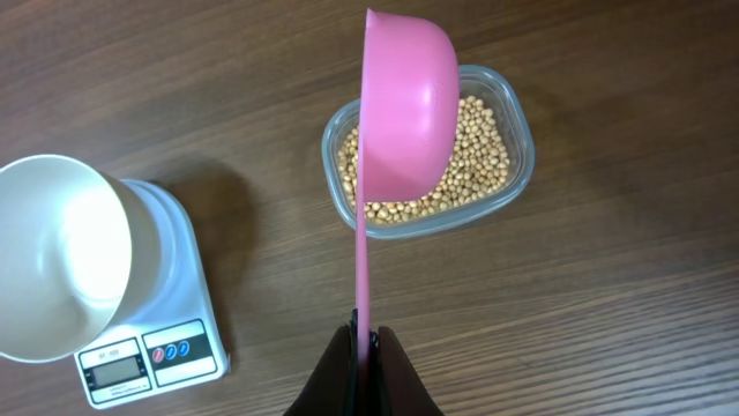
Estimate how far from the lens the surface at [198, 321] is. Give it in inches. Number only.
14.2

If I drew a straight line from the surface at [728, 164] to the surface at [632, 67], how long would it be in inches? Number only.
4.7

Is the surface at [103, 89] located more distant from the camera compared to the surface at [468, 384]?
yes

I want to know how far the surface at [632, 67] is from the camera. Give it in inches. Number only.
13.7

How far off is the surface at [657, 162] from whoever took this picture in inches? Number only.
13.3

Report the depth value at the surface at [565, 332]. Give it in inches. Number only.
13.2

